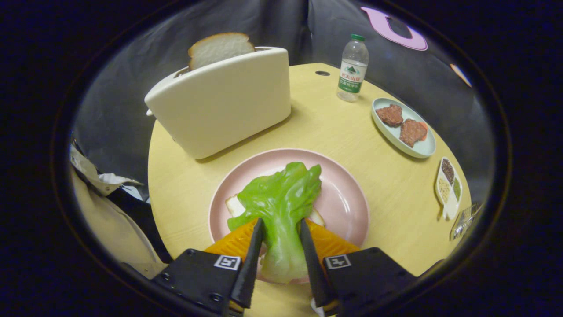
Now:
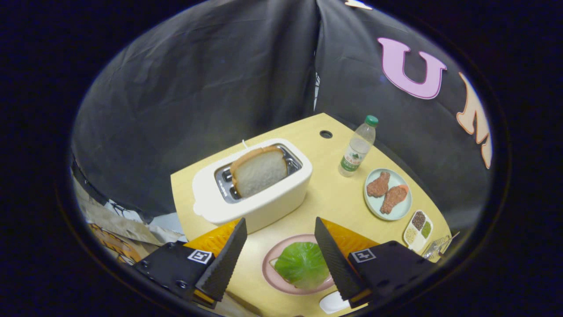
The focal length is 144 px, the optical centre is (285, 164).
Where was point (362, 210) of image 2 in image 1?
[375, 138]
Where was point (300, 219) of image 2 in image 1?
[284, 140]
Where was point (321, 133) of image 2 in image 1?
[317, 72]
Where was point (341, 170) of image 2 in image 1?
[340, 93]
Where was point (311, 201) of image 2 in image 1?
[304, 118]
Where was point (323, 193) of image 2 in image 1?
[319, 114]
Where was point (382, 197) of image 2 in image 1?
[397, 127]
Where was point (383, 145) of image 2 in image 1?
[389, 91]
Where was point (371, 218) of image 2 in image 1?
[390, 151]
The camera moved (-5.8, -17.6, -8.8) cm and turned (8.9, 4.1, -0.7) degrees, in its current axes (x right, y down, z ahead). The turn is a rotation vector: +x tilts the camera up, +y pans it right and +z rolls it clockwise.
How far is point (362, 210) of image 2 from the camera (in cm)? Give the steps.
Match in image 1: (375, 138)
Lens distortion: too large to triangulate
Estimated depth ≈ 36.4 cm
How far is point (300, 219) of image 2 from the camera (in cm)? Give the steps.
Match in image 1: (284, 140)
Lens distortion: too large to triangulate
Estimated depth ≈ 35.2 cm
